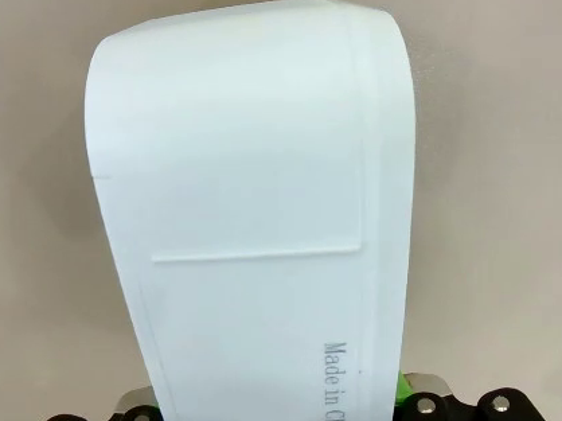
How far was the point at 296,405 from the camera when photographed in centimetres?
9.0

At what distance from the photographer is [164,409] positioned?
0.296ft

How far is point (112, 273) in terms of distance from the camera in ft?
0.525

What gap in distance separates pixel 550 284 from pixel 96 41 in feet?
0.614

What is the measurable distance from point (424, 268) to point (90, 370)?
0.136m

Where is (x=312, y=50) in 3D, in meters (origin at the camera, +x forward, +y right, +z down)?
(0.067, 0.005, -0.023)

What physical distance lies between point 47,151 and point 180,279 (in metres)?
0.087

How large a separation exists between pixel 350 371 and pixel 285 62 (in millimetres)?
56

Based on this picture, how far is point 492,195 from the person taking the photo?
0.156 metres

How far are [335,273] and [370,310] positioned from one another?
1.0 centimetres

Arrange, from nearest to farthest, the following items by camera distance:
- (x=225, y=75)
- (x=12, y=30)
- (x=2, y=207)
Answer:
(x=225, y=75) → (x=12, y=30) → (x=2, y=207)

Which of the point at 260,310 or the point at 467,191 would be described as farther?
the point at 467,191

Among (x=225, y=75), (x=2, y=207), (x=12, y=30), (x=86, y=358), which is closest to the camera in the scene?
(x=225, y=75)

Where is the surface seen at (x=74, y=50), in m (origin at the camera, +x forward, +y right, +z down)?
(0.125, -0.058, -0.046)

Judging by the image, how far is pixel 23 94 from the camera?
129 millimetres

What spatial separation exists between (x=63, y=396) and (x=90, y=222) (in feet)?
0.302

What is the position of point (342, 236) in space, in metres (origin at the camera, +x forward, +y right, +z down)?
(0.075, 0.009, 0.004)

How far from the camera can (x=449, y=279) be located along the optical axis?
0.562ft

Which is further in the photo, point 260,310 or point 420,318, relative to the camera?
point 420,318

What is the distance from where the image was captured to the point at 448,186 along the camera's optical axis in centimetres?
15.3

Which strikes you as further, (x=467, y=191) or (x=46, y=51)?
(x=467, y=191)

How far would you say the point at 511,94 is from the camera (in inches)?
5.51

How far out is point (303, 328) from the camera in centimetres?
8.3
